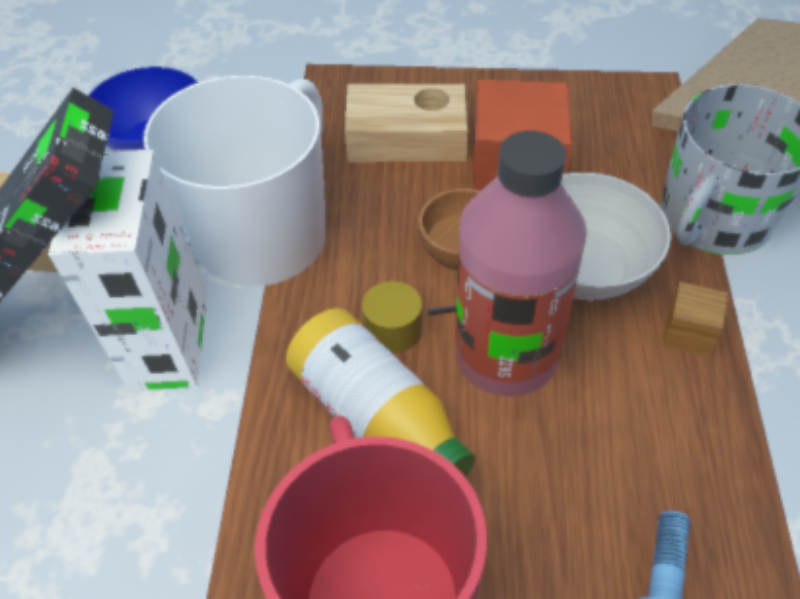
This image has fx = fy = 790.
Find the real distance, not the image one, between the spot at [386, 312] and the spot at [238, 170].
~16.3 centimetres
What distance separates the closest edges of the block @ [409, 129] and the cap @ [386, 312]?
~13.6 centimetres
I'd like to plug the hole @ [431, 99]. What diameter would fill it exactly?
~2.6 centimetres
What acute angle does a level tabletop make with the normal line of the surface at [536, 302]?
~0°
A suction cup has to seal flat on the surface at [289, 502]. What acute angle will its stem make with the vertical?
~88°
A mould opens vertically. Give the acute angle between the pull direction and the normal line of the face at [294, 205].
~86°
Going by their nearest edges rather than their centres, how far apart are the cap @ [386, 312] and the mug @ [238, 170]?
~5.7 centimetres
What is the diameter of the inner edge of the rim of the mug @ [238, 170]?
~9.6 centimetres
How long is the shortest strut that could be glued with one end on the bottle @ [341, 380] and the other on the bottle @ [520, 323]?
~3.3 centimetres
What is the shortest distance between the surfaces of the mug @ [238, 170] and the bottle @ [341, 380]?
~6.6 centimetres
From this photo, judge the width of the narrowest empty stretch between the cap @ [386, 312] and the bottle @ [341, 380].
~0.6 centimetres
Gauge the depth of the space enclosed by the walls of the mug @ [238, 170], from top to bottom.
~8.7 centimetres
